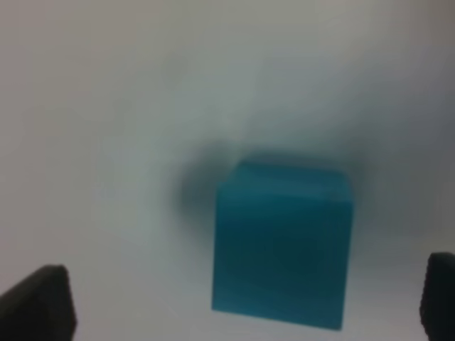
How far away does the cyan-blue block at (285, 217) sit from the point where this was shot?
(A) 4.0 cm (B) 12.6 cm (C) 7.1 cm
B
Give me the width of the cyan-blue block at (285, 217), please.
(A) 7.9 cm (B) 3.9 cm
B
